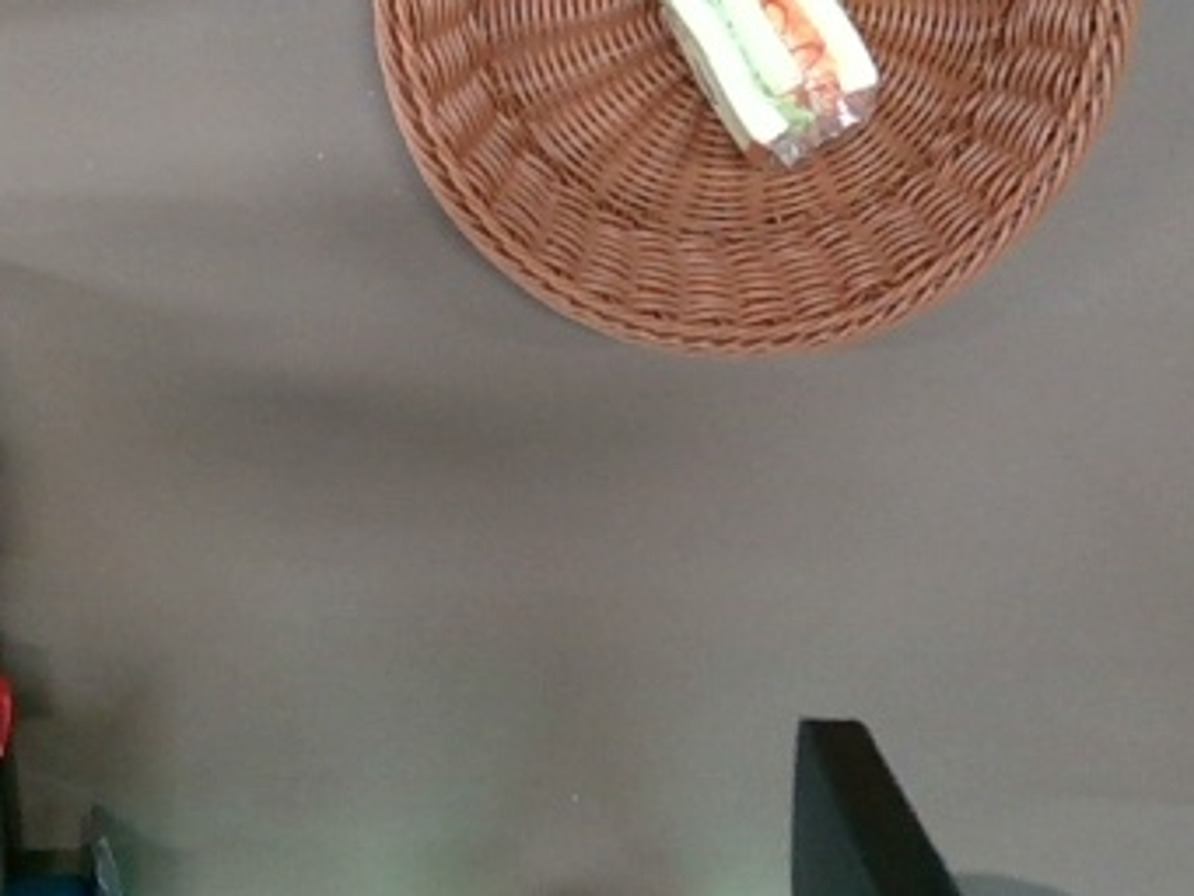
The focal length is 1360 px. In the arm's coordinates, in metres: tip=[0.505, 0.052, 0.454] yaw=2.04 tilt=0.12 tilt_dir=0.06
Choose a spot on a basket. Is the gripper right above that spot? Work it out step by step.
Basket: pixel (533, 201)
Where the gripper would land: (520, 148)
Offset right in the image ~ 0.005 m
Offset up in the image ~ -0.021 m
Image right, in the arm's axes = (cos(yaw), sin(yaw)) = (cos(2.04), sin(2.04)) = (-0.452, 0.892)
Image up, in the arm's axes = (-sin(yaw), cos(yaw)) = (-0.892, -0.452)
Move = offset right * image right + offset up * image up = 0.005 * (-0.452, 0.892) + (-0.021) * (-0.892, -0.452) = (0.016, 0.014) m
New position = tip + move = (0.505, 0.052) + (0.016, 0.014) = (0.521, 0.066) m
Length of the move = sqrt(0.016**2 + 0.014**2) = 0.021 m
Lined up (within 0.02 m)? 0.021 >= 0.02, so no
